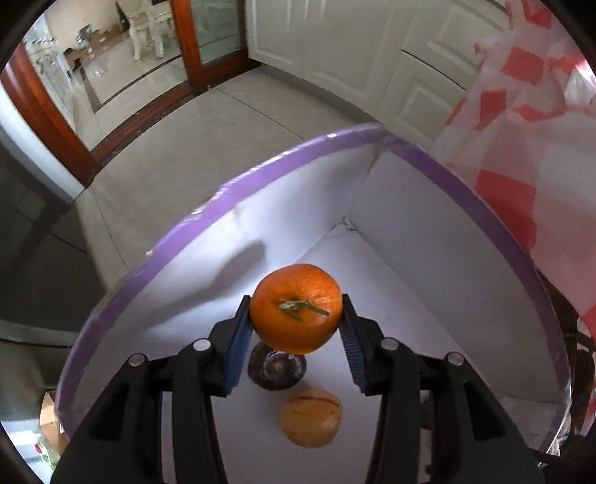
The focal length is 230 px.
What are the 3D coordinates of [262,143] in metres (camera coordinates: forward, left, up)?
(0.822, 0.138, 0.393)

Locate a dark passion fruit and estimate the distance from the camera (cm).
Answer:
[277, 371], 15.8 cm

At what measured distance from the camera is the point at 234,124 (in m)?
0.86

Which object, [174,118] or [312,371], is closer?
[312,371]

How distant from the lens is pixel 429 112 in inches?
22.39

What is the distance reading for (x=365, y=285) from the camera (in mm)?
186

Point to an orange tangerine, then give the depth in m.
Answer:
[296,307], 0.095 m

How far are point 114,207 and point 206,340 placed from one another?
96.1 cm

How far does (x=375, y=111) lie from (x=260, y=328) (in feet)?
2.94

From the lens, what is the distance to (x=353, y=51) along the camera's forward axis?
1.893 ft

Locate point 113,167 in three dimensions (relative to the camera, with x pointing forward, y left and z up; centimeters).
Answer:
(76.9, 85.8, 36.3)

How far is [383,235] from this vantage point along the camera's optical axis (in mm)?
176

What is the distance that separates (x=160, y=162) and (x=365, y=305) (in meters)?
0.94

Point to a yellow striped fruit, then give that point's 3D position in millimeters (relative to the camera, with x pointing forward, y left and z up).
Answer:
[311, 416], at (126, -9, -118)

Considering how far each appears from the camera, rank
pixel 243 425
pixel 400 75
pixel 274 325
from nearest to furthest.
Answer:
pixel 274 325 < pixel 243 425 < pixel 400 75

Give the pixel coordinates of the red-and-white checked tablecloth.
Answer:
[522,148]

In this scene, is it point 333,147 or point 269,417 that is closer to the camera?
point 333,147

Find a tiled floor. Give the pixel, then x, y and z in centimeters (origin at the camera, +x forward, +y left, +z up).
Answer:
[186,130], at (84.2, 49.5, 50.9)

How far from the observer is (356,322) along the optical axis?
0.09 metres

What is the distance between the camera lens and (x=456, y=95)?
0.45 m

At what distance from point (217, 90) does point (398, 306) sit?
1267mm

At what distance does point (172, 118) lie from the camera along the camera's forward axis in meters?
0.87
